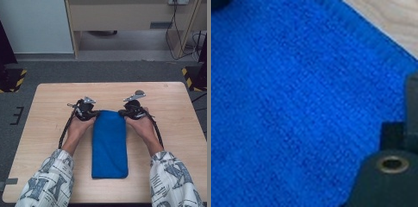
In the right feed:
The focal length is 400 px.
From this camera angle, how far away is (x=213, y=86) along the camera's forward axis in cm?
14.0

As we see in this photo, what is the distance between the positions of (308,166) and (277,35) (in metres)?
0.044

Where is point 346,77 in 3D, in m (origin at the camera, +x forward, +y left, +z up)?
(0.118, -0.010, 0.008)

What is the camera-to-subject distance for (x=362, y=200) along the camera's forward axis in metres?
0.062

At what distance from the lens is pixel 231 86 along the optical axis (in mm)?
137

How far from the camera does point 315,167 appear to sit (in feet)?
0.387

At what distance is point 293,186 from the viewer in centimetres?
12.1

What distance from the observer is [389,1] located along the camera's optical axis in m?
0.181

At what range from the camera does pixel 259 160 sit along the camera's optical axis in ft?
0.424

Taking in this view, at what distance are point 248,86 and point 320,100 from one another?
0.088 ft

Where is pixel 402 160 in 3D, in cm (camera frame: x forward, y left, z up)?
(7.0, -1.6, -1.0)

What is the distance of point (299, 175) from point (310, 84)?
0.027 meters

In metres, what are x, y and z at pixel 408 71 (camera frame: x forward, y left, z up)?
(0.107, -0.026, 0.009)

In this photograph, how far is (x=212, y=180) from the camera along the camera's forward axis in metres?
0.133

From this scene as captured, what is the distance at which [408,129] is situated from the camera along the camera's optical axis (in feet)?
0.250
